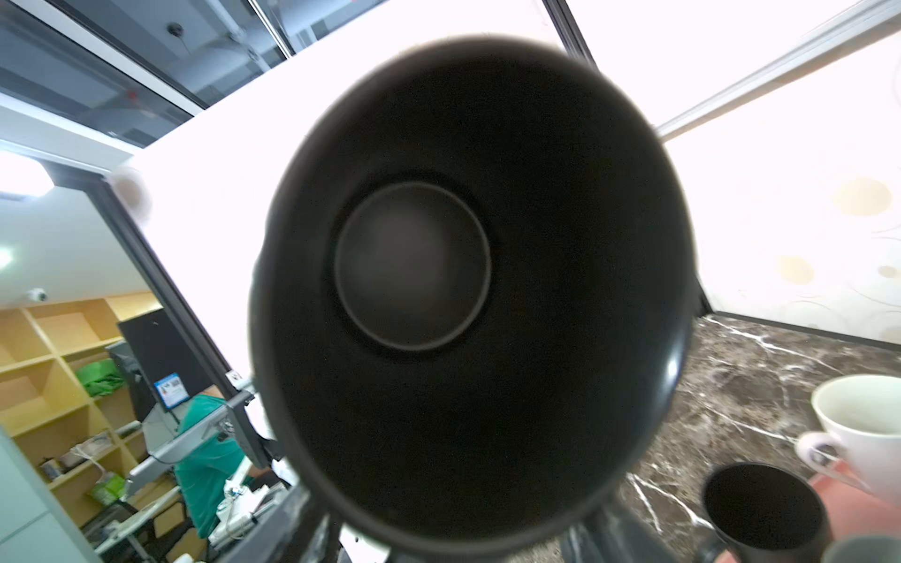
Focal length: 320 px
Question: Give the two-axis move, ignoring depth, that centers the gripper on the black mug @ column 765, row 509. In cm, please.
Answer: right 32.6 / down 25.6

Question: What is the Euclidean distance from the gripper fingertips to the handle @ column 812, row 440 in cm? Digits only.
Answer: 44.7

Question: In this picture, how far from the camera is the black mug @ column 765, row 509 in cm? Digits only.
Answer: 32.3

